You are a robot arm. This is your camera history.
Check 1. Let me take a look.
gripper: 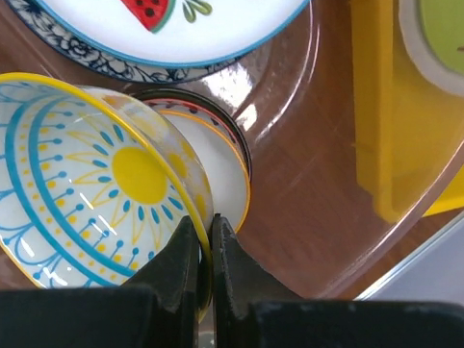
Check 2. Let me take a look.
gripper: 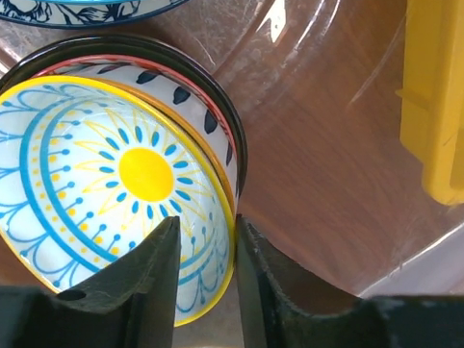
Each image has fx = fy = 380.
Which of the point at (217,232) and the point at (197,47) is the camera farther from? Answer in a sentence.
The point at (197,47) is farther.

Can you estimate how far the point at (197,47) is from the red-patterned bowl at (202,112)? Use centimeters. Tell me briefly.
Roughly 9.4 centimeters.

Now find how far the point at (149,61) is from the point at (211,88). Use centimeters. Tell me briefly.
Around 2.9 centimeters, point to point.

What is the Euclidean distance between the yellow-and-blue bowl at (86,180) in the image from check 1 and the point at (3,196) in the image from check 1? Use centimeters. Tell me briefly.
3.8 centimeters

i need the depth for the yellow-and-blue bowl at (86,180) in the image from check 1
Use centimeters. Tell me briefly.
About 18.2 centimeters from the camera.

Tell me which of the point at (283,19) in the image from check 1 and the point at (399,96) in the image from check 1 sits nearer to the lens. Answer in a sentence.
The point at (283,19) in the image from check 1 is nearer the lens.

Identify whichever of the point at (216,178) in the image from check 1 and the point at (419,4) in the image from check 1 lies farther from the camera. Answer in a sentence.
The point at (419,4) in the image from check 1 is the farther one.

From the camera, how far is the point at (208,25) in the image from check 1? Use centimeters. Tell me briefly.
Roughly 23.3 centimeters.

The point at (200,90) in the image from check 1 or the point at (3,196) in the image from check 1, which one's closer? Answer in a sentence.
The point at (3,196) in the image from check 1 is nearer.

